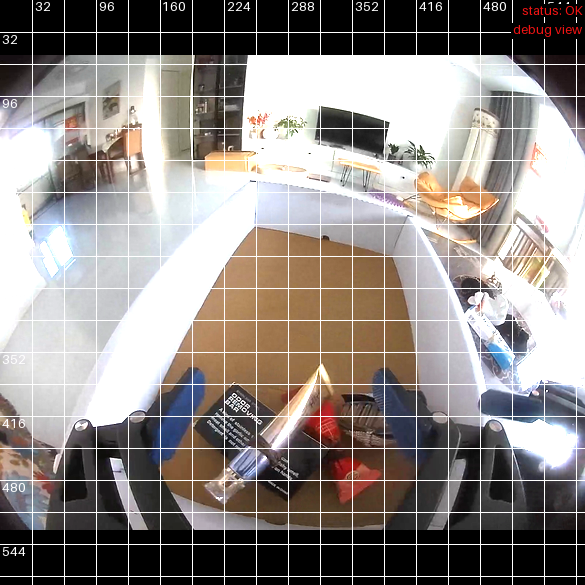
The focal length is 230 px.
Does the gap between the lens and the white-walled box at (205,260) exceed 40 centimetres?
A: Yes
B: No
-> B
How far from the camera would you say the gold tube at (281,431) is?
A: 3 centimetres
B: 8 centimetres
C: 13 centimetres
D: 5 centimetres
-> C
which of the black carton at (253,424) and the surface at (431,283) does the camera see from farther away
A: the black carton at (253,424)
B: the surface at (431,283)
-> B
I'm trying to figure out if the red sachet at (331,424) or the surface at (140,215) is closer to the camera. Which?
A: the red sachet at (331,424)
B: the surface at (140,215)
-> A
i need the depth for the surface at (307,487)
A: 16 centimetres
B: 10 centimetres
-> A
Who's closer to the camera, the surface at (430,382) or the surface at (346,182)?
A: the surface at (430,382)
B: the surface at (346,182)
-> A
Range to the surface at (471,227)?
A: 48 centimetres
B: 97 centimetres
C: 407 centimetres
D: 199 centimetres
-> D
